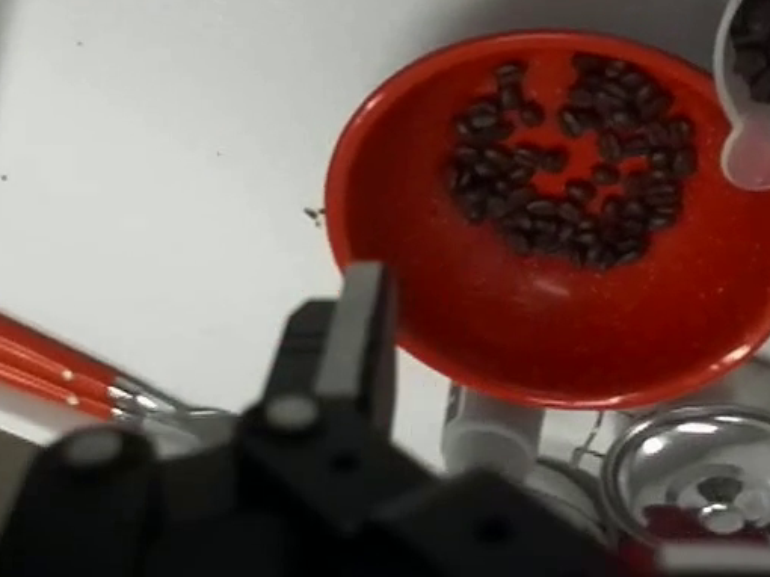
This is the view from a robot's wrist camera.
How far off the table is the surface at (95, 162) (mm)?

0 millimetres

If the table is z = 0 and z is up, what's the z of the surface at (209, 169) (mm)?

0 millimetres

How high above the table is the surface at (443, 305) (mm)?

38 millimetres

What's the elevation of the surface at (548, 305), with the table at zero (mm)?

21 millimetres

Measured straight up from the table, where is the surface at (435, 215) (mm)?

15 millimetres

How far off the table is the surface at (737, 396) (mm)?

27 millimetres

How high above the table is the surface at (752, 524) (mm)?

40 millimetres

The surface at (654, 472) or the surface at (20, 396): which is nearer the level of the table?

The surface at (20, 396)

